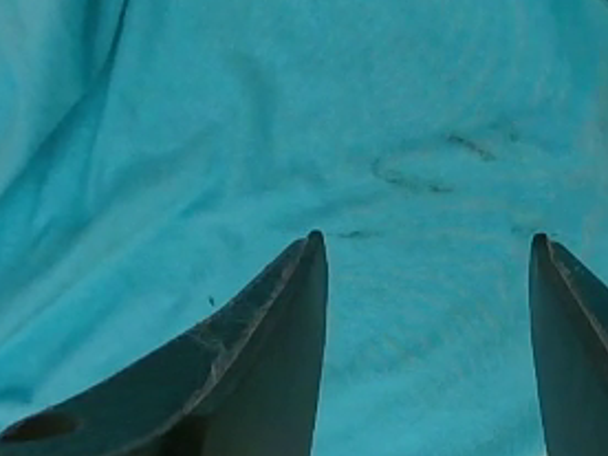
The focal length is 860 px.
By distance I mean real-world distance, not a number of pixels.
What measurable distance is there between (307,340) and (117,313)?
189 millimetres

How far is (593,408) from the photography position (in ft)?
0.29

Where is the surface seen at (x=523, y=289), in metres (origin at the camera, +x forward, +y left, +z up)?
(0.236, -0.061, -0.017)

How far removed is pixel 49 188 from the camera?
1.008 ft

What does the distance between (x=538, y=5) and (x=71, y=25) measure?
14.0 cm

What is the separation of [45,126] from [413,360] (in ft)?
0.44

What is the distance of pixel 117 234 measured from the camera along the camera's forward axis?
0.29m

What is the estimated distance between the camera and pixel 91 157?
0.970ft

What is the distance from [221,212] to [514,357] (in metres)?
0.10

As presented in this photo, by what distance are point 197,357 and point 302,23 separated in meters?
0.17

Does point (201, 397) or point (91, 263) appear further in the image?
point (91, 263)

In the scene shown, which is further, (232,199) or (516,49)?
(232,199)

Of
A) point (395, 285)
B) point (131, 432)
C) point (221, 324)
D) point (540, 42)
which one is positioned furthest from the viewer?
point (395, 285)

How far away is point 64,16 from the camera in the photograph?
26.5 centimetres

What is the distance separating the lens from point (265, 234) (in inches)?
10.68

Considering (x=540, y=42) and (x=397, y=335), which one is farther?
(x=397, y=335)

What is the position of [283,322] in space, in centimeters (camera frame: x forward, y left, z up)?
(11.0, 0.2, -1.2)

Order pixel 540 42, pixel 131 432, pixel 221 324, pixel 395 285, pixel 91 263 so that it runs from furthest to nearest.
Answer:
1. pixel 91 263
2. pixel 395 285
3. pixel 540 42
4. pixel 221 324
5. pixel 131 432

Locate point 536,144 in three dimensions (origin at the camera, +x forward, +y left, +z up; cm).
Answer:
(22.4, -6.2, 2.2)

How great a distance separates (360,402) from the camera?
270mm

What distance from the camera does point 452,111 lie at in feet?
0.77

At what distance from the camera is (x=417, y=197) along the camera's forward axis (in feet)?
0.80

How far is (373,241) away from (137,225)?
0.267 feet
